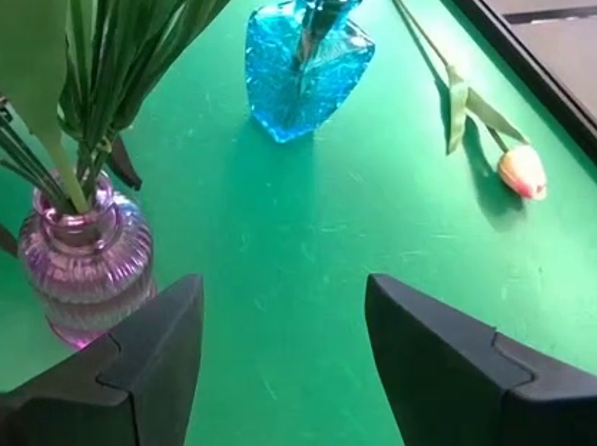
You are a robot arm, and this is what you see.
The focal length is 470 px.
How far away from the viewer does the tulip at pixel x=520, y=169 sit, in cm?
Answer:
37.6
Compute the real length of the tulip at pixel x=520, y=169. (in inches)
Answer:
1.8
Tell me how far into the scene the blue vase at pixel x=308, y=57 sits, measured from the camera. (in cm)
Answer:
30.4
